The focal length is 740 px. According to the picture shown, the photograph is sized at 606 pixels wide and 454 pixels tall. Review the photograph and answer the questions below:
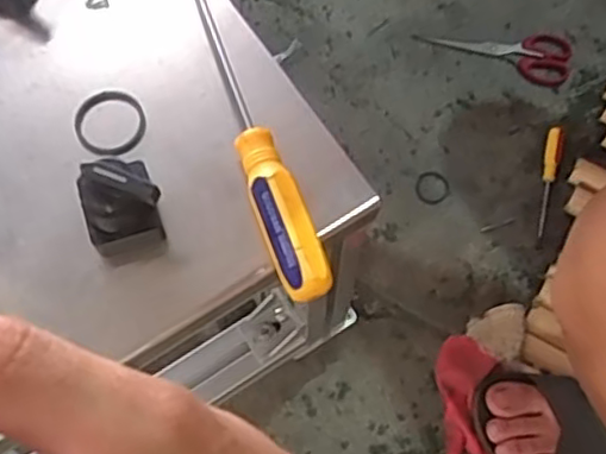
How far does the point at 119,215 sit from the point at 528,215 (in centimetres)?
52.5

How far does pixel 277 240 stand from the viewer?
1.089 ft

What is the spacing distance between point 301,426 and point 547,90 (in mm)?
450

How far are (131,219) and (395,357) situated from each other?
42.0 cm

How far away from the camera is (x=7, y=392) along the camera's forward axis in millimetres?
135

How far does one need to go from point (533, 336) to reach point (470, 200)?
0.165 m

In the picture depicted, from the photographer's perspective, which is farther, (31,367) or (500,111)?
(500,111)

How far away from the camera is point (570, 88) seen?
0.811 meters

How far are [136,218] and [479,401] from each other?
1.255 ft

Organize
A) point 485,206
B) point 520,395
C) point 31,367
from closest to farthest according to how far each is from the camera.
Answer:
point 31,367
point 520,395
point 485,206

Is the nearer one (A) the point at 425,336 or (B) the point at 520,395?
(B) the point at 520,395

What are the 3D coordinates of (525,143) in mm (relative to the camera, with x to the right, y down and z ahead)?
(238, -90, 780)

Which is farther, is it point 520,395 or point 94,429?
point 520,395

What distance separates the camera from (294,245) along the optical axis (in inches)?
12.83

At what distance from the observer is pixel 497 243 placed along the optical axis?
738 millimetres

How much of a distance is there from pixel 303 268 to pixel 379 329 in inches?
15.68

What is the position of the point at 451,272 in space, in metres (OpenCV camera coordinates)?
(0.148, 0.046, 0.728)

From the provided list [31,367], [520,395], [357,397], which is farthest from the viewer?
[357,397]

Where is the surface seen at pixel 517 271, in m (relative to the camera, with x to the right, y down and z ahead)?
(0.212, 0.044, 0.724)

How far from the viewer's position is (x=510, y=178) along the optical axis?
2.508 feet

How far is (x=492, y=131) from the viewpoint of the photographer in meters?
0.789

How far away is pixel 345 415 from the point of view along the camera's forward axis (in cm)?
67.5

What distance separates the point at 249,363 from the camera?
0.547 meters
